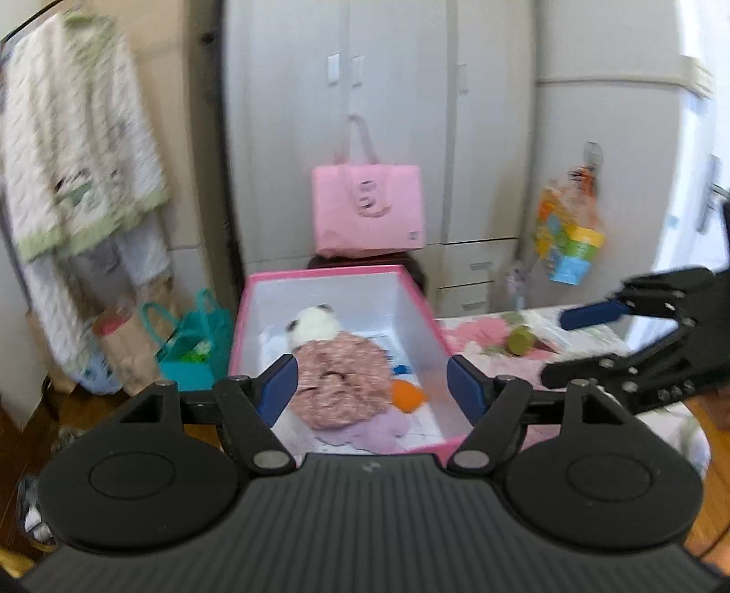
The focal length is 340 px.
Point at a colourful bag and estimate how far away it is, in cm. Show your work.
Position in the image: (368, 209)
Endpoints: (312, 189), (420, 181)
Size in pixels = √((420 − 312)² + (189 − 181)²) = 108 px
Real size ≈ 31.8 cm
Depth = focal length × real size / size in pixels = 340 × 31.8 / 108 = 100.1 cm
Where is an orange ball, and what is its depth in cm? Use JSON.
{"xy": [409, 398], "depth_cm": 35.6}
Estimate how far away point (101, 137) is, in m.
0.64
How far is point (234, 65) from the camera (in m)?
0.79
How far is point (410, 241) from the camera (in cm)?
99.1
